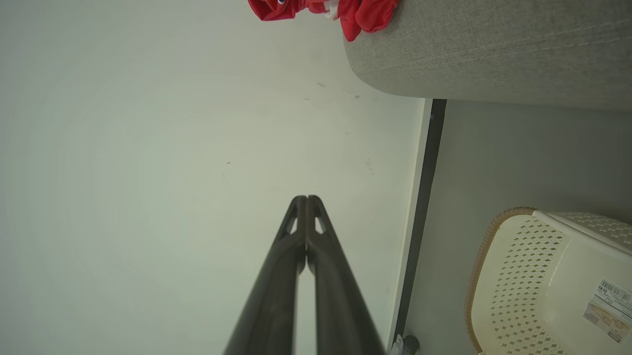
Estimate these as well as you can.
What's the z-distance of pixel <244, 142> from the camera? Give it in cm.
It's 59.7 cm away.

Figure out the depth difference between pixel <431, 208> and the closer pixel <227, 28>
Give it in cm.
Pixel <431, 208> is farther by 24.3 cm.

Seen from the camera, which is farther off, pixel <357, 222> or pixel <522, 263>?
pixel <357, 222>

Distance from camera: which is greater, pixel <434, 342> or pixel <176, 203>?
Pixel <434, 342> is further.

